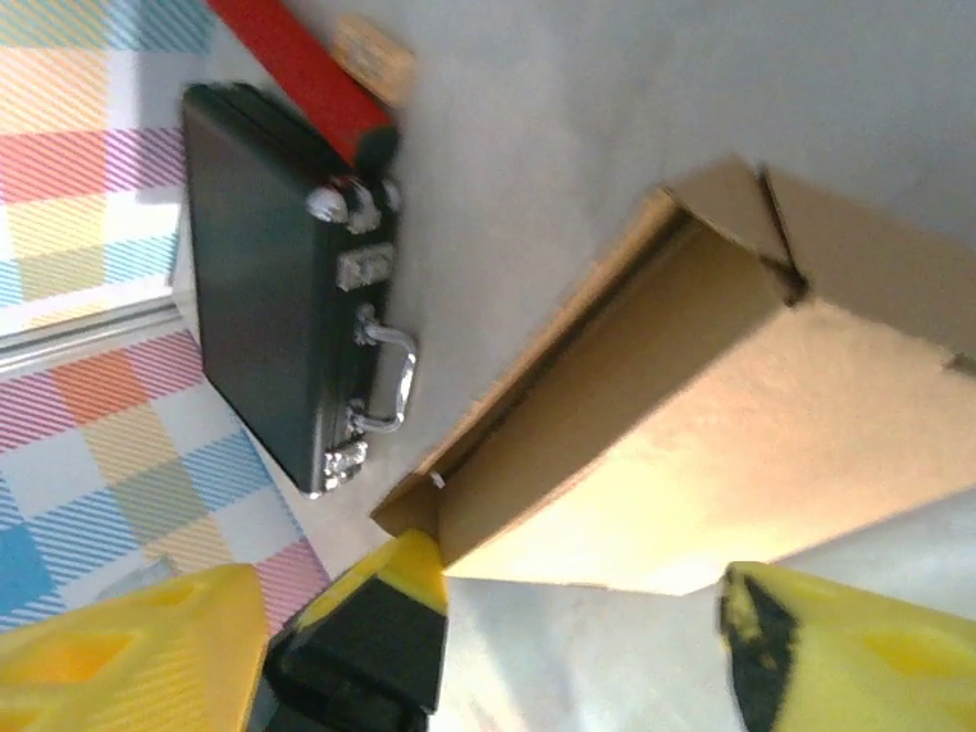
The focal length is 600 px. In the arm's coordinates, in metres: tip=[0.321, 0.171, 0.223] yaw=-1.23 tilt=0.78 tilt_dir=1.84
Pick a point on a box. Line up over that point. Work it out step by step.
Box: pixel (751, 389)
Where the gripper would land: (731, 409)
Offset right in the image ≈ 0.003 m
Offset up in the image ≈ 0.005 m
Image right, in the arm's axes = (cos(yaw), sin(yaw)) = (cos(-1.23), sin(-1.23)) = (0.334, -0.942)
Image up, in the arm's axes = (-sin(yaw), cos(yaw)) = (0.942, 0.334)
Move = offset right · image right + offset up · image up = 0.003 · (0.334, -0.942) + 0.005 · (0.942, 0.334) = (0.006, -0.001) m
Target = tip + move = (0.321, 0.171) + (0.006, -0.001) = (0.327, 0.170) m
Length of the move = √(0.006² + (-0.001)²) = 0.006 m
Lined up before moving (within 0.02 m)? 0.006 < 0.02, so yes
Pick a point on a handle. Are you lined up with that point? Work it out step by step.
Handle: pixel (371, 334)
Where the gripper would land: (731, 409)
Offset right in the image ≈ -0.296 m
Offset up in the image ≈ -0.078 m (as if seen from straight overhead; perspective puts the point's pixel above the landing spot)
Image right, in the arm's axes = (cos(yaw), sin(yaw)) = (cos(-1.23), sin(-1.23)) = (0.334, -0.942)
Image up, in the arm's axes = (-sin(yaw), cos(yaw)) = (0.942, 0.334)
Move = offset right · image right + offset up · image up = -0.296 · (0.334, -0.942) + (-0.078) · (0.942, 0.334) = (-0.172, 0.253) m
Target = tip + move = (0.321, 0.171) + (-0.172, 0.253) = (0.149, 0.424) m
Length of the move = √((-0.172)² + 0.253²) = 0.306 m
Lined up (within 0.02 m)? 0.306 ≥ 0.02, so no
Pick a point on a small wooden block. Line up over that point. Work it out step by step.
Small wooden block: pixel (374, 60)
Where the gripper would land: (731, 409)
Offset right in the image ≈ -0.279 m
Offset up in the image ≈ 0.099 m
Image right, in the arm's axes = (cos(yaw), sin(yaw)) = (cos(-1.23), sin(-1.23)) = (0.334, -0.942)
Image up, in the arm's axes = (-sin(yaw), cos(yaw)) = (0.942, 0.334)
Move = offset right · image right + offset up · image up = -0.279 · (0.334, -0.942) + 0.099 · (0.942, 0.334) = (0.000, 0.296) m
Target = tip + move = (0.321, 0.171) + (0.000, 0.296) = (0.321, 0.467) m
Length of the move = √(0.000² + 0.296²) = 0.296 m
Lined up before moving (within 0.02 m)? 0.296 ≥ 0.02, so no
